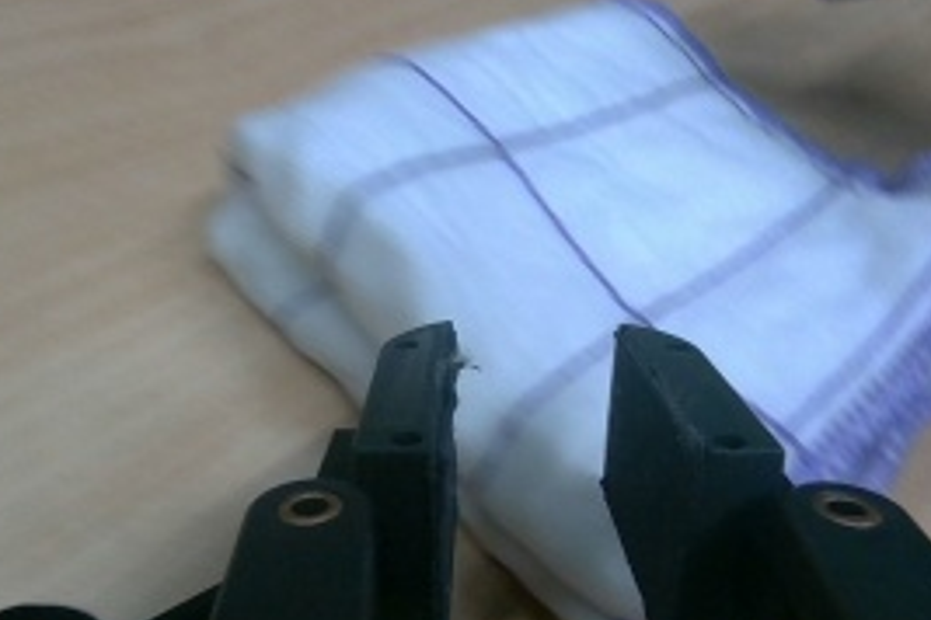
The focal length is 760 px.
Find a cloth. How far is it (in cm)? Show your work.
Position in the image: (632, 245)
Edge pixels: (461, 38), (888, 484)
Apparent span = sqrt((888 - 461)^2 + (484 - 38)^2) = 617 px
True span: about 13.3 cm
Distance = focal length * true span / apparent span = 760 * 13.3 / 617 = 16.4 cm
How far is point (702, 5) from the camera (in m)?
0.275
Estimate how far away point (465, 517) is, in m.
0.128
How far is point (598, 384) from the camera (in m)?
0.121
